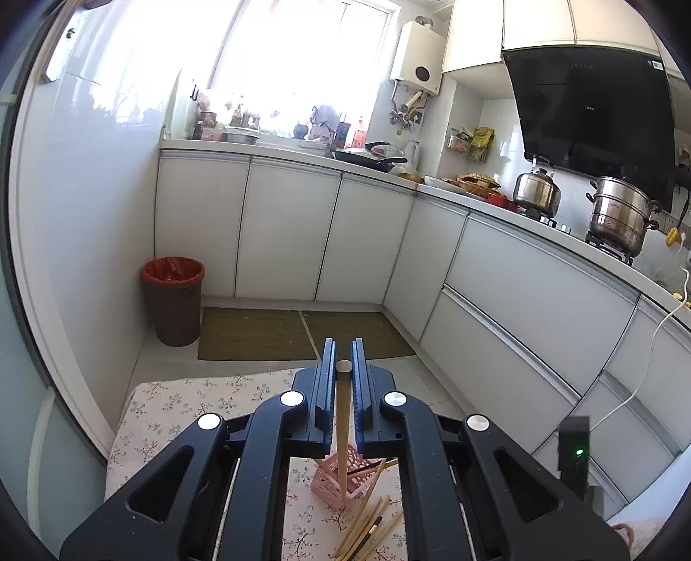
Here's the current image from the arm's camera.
**Question:** I'd like to know the distance between the spot at pixel x=208, y=116 and the pink holder near x=328, y=491. I need it in cm. A rough figure will do. Just the number.
**Answer:** 170

**Question:** I'd like to know the distance between the spot at pixel x=568, y=291 and the spot at pixel x=138, y=321. I need it in cm. A rough figure will do. Just the number.
**Answer:** 143

**Question:** I'd like to know the distance between the spot at pixel x=461, y=105 and the spot at pixel x=364, y=511. I need it in cm. A rough figure will do. Just the number.
**Answer:** 196

**Question:** I'd like to know the distance between the spot at pixel x=248, y=332 and the spot at pixel x=470, y=372. I need it in cm. A rough figure will do. Just the number.
**Answer:** 92

**Question:** which of the spot at pixel x=470, y=372 and the pink holder near x=328, y=491 does the camera see from farther away
**Answer:** spot at pixel x=470, y=372

